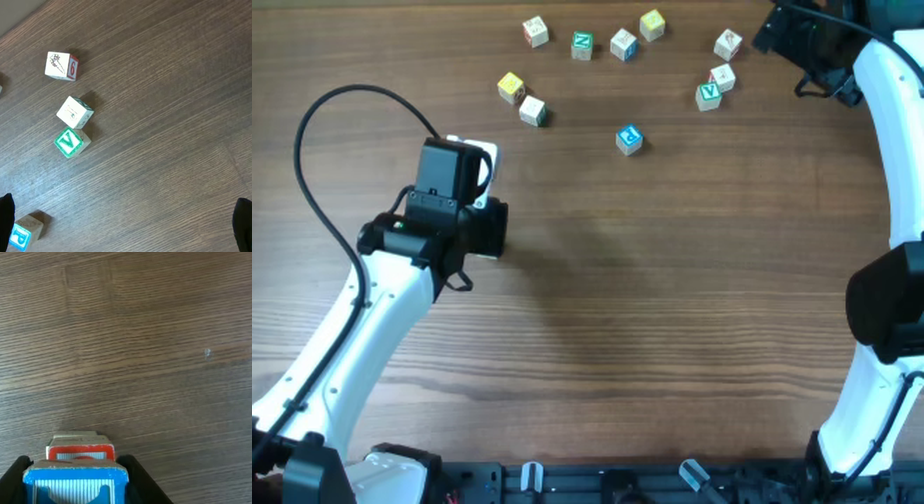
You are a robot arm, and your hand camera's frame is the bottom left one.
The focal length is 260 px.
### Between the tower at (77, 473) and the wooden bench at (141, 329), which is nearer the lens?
The tower.

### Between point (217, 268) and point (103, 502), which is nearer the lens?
Point (103, 502).

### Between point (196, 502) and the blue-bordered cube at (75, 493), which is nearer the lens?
The blue-bordered cube at (75, 493).

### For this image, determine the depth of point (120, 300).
0.218m.

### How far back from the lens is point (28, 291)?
0.206m.

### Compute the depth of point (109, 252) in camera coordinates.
0.220m.

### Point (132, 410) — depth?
0.211m.

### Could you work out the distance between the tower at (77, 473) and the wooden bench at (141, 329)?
0.161m.

